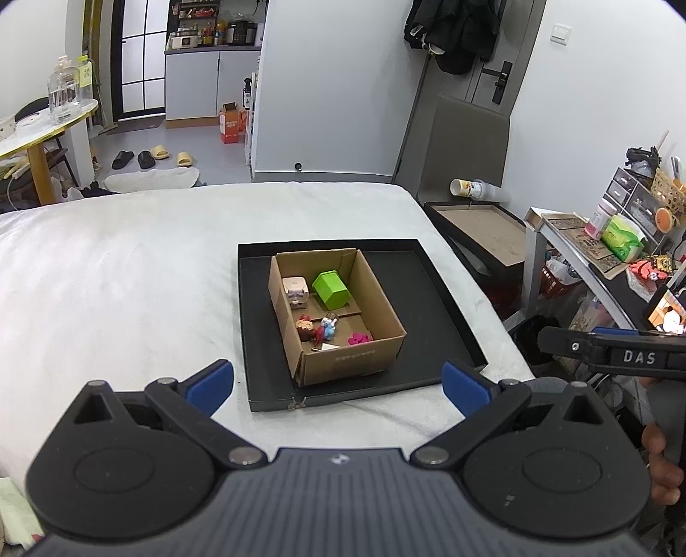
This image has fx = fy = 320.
Operator: Need depth of the cardboard box @ (337,311) from the camera. Use mm. Just the number.
Robot: 558
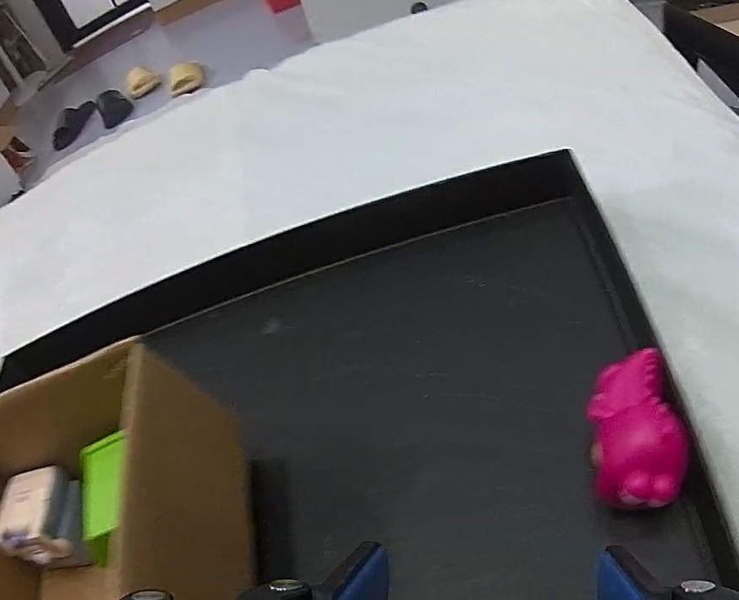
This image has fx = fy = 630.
Operator: Need depth of the pink toy @ (637,444) from the camera. Use mm. Just the number.
Robot: 210
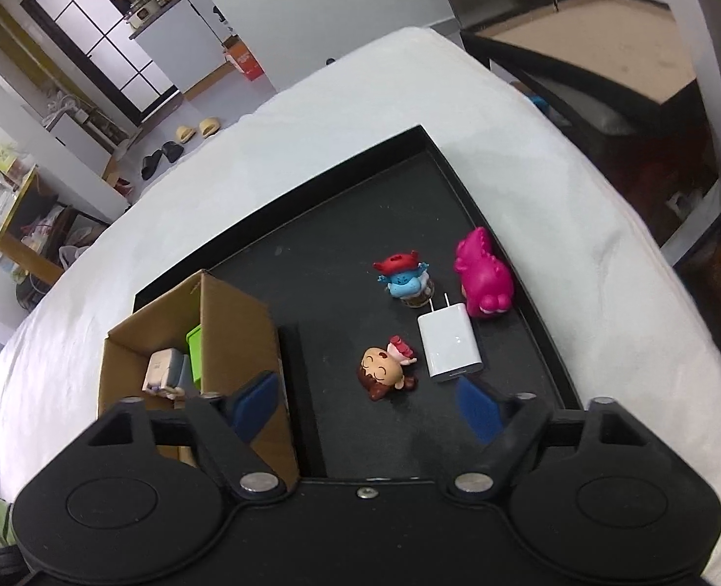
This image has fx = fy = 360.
Operator: Need depth of the white charger @ (450,346) from the camera. Use mm. Just the number.
Robot: 235
